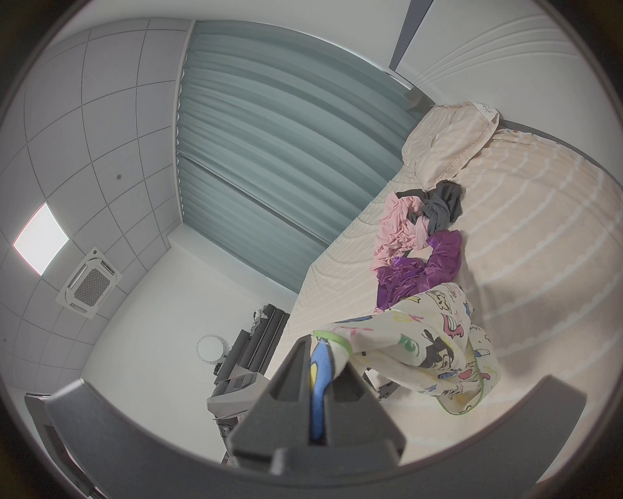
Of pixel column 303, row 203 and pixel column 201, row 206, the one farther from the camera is pixel column 201, row 206.
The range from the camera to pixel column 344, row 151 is 131cm.
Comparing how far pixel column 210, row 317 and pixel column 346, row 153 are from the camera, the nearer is pixel column 346, row 153.
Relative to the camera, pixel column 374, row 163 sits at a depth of 129cm.
